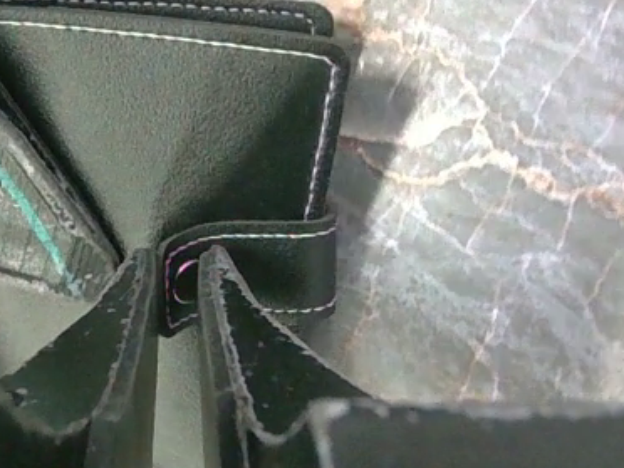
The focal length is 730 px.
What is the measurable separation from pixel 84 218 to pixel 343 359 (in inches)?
2.52

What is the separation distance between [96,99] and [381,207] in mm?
64

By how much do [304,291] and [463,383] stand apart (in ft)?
0.123

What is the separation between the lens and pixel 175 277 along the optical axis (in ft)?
0.475

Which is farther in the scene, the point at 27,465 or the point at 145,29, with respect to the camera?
the point at 145,29

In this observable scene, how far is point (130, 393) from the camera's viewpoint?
3.21 inches

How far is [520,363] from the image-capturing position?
15.3cm

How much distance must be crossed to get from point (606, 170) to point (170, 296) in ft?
0.283

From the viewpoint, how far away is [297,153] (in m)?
0.140

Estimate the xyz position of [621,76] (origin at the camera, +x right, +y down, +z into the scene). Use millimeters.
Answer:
(56, -30, 144)

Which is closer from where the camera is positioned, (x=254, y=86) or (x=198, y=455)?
(x=254, y=86)

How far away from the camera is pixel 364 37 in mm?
158

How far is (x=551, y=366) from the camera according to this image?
0.497ft

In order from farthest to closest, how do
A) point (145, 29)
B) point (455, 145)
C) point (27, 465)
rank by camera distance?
point (455, 145) → point (145, 29) → point (27, 465)

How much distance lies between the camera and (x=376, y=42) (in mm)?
158

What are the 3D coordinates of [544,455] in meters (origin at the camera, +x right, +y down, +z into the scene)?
(0.010, 0.010, 0.036)

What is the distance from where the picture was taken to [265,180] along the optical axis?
0.468 ft

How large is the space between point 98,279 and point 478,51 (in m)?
0.091

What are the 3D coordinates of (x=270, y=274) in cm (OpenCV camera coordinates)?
(-0.9, 0.8, 14.8)

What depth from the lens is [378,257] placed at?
0.527ft

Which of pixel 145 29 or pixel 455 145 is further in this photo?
pixel 455 145

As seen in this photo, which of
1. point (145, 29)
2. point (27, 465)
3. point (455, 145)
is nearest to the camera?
point (27, 465)

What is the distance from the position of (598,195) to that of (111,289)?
92 millimetres
